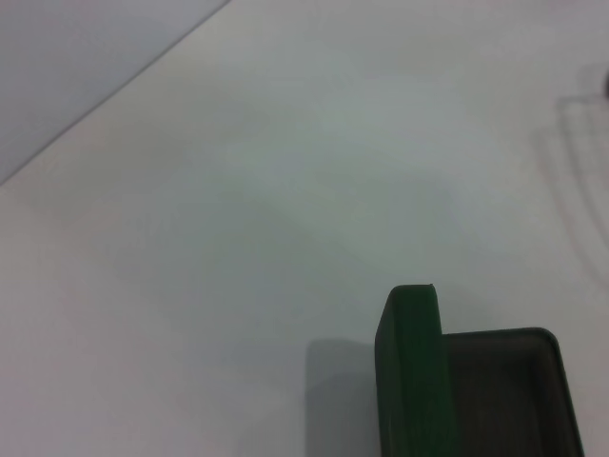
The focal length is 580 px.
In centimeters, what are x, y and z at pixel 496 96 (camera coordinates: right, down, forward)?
(12.5, -8.5, 36.8)

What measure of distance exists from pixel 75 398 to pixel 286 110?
0.666 feet

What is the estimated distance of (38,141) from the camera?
33.4 cm

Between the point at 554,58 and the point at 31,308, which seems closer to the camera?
the point at 31,308

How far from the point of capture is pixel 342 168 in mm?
343

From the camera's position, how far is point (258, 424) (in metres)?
0.271

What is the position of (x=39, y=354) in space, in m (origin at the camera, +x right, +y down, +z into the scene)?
(-0.128, 0.061, 0.289)

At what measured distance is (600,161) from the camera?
1.129ft

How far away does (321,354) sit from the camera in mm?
287

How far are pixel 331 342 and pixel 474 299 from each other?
0.255 feet

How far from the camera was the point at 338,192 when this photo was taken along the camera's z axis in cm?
33.4

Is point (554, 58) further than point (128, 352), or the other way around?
point (554, 58)

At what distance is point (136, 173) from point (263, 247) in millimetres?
90

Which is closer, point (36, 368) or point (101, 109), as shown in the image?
point (36, 368)

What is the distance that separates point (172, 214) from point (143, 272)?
3.8 centimetres

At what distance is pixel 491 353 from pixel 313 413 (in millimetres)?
88

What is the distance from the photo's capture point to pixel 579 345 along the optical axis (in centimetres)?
28.9

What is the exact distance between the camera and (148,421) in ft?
0.894

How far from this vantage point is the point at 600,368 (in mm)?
284

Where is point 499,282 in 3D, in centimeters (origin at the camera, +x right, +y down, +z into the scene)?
(10.5, 2.7, 30.6)

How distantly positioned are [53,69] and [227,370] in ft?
0.610
